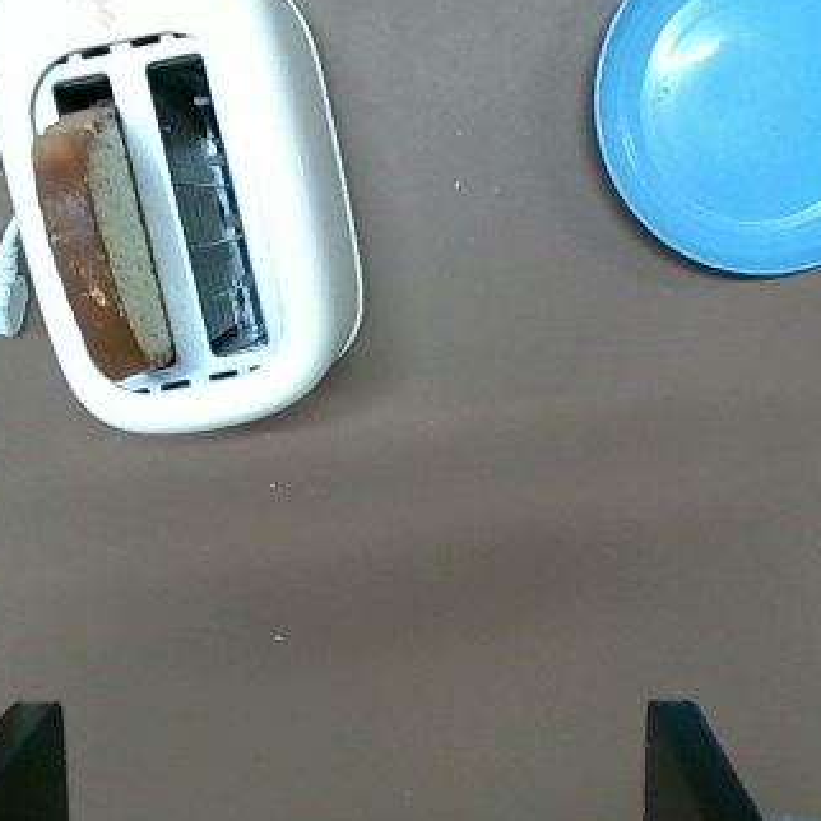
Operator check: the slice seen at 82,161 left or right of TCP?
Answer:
The lateral correction needed for the slice seen at 82,161 is to the left.
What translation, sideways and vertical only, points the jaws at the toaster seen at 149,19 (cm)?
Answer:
The lateral and vertical move bringing the gripper in line with the toaster seen at 149,19 is 10.4cm left and 17.9cm up.
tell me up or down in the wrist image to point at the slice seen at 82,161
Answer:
To point right at the slice seen at 82,161, the image-frame shift for the gripper is up.
